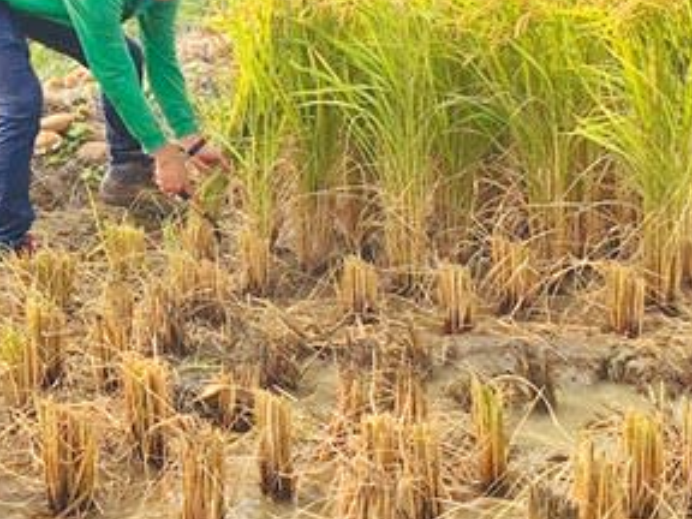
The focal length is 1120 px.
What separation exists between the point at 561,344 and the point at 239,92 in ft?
4.30

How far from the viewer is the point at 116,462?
103 inches

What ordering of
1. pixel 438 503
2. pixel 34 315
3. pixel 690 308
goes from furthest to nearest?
pixel 690 308
pixel 34 315
pixel 438 503

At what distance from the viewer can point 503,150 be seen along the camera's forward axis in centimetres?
385

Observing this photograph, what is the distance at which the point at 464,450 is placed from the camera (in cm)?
267

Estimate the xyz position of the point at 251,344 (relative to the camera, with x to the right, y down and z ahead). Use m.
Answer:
(-0.27, 0.23, 3.15)

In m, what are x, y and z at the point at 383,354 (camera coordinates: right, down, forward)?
(0.10, 0.25, 3.10)

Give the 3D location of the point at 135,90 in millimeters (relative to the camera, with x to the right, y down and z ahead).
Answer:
(-661, -531, 3454)

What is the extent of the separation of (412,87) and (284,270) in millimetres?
747

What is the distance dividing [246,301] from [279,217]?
52 centimetres

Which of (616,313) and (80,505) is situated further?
(616,313)

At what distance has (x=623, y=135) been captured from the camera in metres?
3.46

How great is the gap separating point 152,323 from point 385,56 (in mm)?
1146

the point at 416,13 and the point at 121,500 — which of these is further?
the point at 416,13

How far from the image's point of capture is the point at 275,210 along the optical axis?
3.87 metres

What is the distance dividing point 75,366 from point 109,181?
140 centimetres

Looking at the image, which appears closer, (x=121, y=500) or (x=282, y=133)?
(x=121, y=500)

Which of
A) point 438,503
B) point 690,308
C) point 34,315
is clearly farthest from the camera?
point 690,308

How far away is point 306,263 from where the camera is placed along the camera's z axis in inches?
151

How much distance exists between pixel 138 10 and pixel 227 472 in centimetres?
182

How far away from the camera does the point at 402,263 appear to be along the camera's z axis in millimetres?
3698

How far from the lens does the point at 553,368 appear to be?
10.3 feet

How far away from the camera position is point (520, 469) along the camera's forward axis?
2595 mm
